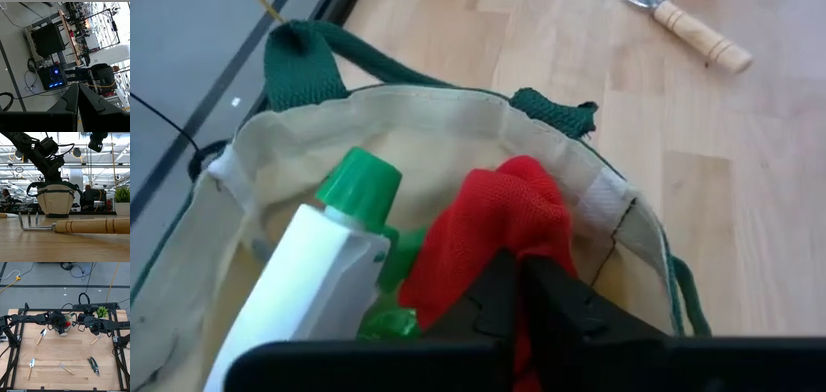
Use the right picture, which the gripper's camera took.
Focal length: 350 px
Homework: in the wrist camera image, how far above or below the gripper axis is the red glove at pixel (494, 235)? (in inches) up by 0.5 inches
